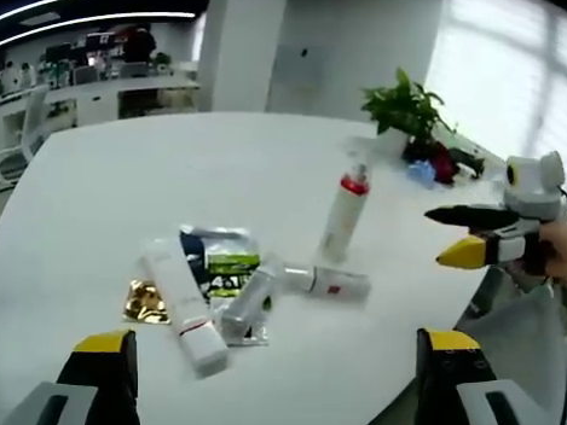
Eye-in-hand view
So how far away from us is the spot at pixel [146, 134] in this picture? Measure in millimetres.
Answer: 736
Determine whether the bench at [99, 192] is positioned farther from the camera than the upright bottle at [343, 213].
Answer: yes
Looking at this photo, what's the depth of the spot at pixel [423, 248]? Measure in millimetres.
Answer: 480
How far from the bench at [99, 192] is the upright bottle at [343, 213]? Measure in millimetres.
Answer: 464
